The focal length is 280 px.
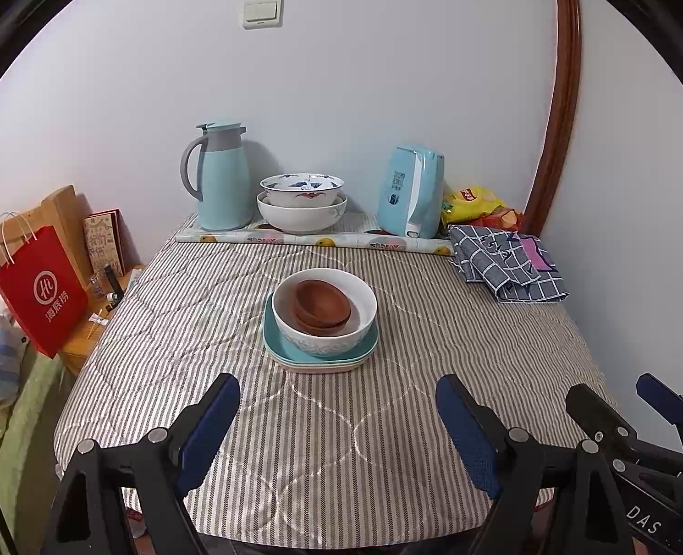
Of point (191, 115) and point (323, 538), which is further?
point (191, 115)

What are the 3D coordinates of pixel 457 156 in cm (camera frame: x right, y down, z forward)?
(30.4, -32.5, 65.3)

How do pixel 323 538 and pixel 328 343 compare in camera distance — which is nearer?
pixel 323 538

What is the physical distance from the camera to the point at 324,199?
0.55m

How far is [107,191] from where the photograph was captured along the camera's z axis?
61.3 cm

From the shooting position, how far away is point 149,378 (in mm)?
283

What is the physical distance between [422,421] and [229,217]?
0.54m

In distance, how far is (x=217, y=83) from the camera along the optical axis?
0.51 meters

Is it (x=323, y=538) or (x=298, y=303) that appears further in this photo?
(x=298, y=303)

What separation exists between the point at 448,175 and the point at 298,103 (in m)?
0.42

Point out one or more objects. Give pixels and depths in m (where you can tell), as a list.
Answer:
- teal thermos jug (221, 178): 0.525 m
- light-blue kettle (410, 191): 0.552 m
- folded checked cloth (507, 267)
- striped tabletop (342, 441): 0.258 m
- red paper bag (39, 289)
- larger white bowl (302, 217): 0.526 m

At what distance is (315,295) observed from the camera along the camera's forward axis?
35.0cm

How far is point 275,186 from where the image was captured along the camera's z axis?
625mm

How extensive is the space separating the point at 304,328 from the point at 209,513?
0.23m

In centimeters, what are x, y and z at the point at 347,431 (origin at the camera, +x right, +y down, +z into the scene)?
(0.7, 16.3, 26.8)

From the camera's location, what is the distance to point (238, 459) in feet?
0.75

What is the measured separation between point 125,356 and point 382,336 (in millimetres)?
376

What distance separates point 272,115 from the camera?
0.58m
